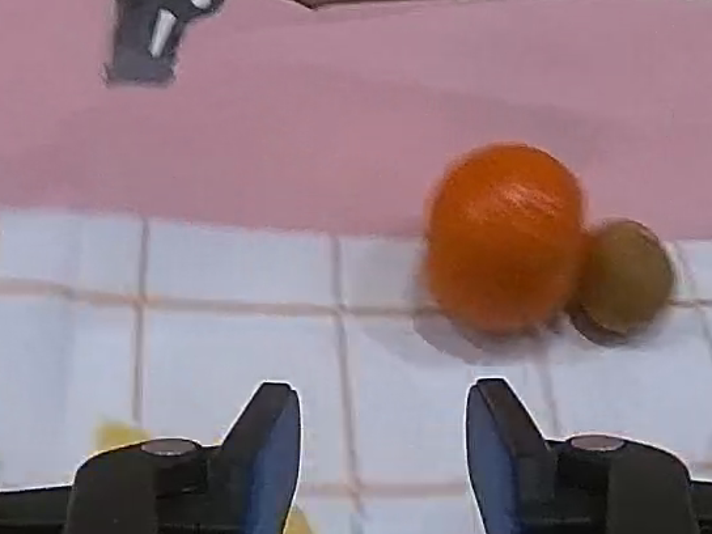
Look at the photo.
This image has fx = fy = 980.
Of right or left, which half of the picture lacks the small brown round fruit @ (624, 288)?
left
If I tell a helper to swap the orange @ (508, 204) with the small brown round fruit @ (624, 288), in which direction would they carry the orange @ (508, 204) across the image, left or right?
right
